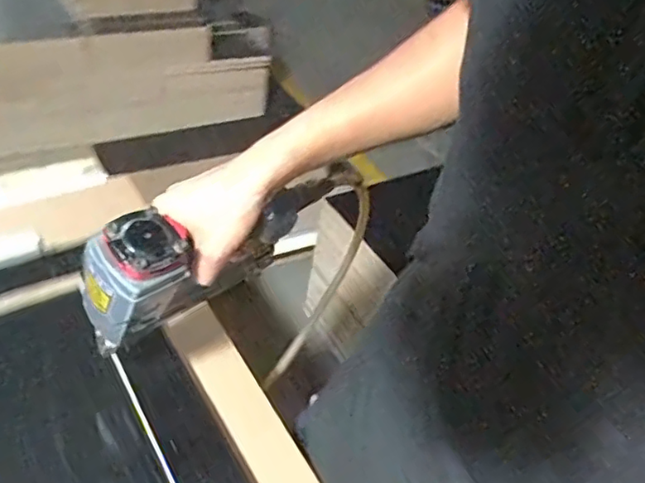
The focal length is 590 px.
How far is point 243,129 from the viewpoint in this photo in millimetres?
1699

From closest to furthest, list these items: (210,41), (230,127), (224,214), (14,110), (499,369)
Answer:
1. (499,369)
2. (224,214)
3. (14,110)
4. (210,41)
5. (230,127)

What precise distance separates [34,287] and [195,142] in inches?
40.86

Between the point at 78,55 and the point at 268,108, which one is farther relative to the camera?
the point at 268,108

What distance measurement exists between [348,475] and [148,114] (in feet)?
4.164

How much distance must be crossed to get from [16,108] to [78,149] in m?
0.196

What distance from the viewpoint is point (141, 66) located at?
139.1 cm

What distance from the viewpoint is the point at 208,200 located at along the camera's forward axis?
1.519ft

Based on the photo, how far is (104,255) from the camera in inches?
16.39

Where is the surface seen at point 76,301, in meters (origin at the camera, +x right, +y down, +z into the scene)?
(-0.278, 0.067, 0.655)

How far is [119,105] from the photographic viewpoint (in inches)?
56.61

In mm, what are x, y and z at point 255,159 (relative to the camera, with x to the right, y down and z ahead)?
(-53, -65, 461)

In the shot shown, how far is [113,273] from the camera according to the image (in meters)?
0.414

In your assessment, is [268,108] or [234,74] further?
[268,108]

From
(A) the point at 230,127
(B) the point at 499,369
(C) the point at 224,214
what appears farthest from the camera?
(A) the point at 230,127

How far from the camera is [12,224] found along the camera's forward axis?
79.3 cm

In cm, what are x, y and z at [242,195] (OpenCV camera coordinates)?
(-6.3, -3.6, 45.8)

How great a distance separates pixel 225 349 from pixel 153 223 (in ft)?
0.815

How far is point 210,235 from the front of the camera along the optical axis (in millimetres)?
458

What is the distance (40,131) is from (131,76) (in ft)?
0.827

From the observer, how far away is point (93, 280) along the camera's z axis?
42.8 centimetres

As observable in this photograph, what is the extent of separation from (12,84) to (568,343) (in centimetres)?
132.4

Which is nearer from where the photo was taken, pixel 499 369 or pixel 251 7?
pixel 499 369
